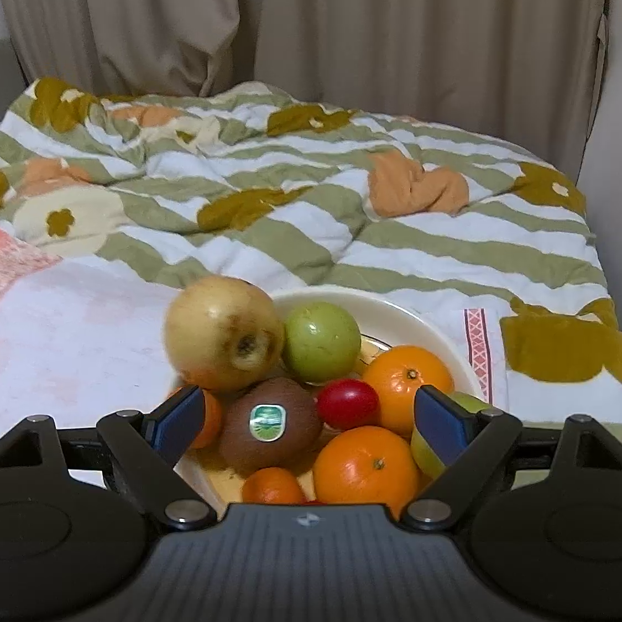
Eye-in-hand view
So in this shot, is the small glossy red tomato-like fruit seen at (348, 404) right or left of the large yellowish round pear? Answer: right
is the smooth green apple left or right of the large yellowish round pear in this picture? Answer: right
In the wrist camera image, does the shallow cream ceramic bowl seen at (417, 319) need to be moved right or left to be at the green sticker? Answer: left
